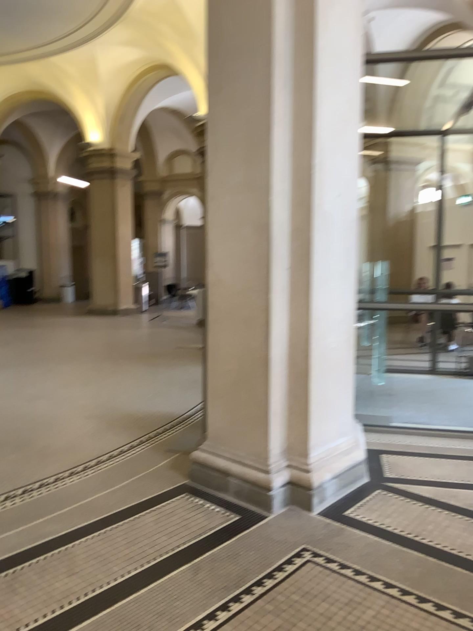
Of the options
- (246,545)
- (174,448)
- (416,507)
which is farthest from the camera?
(174,448)

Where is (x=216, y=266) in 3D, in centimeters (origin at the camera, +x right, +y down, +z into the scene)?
(-14, -31, 345)

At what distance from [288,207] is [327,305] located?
66 centimetres

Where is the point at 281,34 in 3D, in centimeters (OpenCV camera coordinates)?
(26, -165, 311)

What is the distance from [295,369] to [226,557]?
1194 millimetres

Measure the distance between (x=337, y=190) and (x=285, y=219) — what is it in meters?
0.38

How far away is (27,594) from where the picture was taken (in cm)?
236

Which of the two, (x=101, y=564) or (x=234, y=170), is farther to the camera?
(x=234, y=170)

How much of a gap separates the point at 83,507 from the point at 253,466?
107 centimetres

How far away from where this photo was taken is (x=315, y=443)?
11.1ft

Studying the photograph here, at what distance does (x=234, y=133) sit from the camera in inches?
129

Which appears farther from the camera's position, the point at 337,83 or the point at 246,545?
the point at 337,83

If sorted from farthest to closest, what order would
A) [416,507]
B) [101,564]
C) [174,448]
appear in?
[174,448]
[416,507]
[101,564]

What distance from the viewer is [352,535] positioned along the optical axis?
288 centimetres

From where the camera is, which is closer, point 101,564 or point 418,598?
point 418,598

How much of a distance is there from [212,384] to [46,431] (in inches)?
73.2

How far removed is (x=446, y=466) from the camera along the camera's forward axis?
3873 millimetres

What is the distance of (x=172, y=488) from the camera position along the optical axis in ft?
11.5

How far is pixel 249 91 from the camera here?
125 inches

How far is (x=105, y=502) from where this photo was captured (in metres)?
3.28

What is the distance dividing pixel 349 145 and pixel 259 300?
3.72 ft

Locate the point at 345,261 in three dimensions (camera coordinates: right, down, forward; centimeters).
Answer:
(69, -33, 336)

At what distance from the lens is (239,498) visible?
129 inches
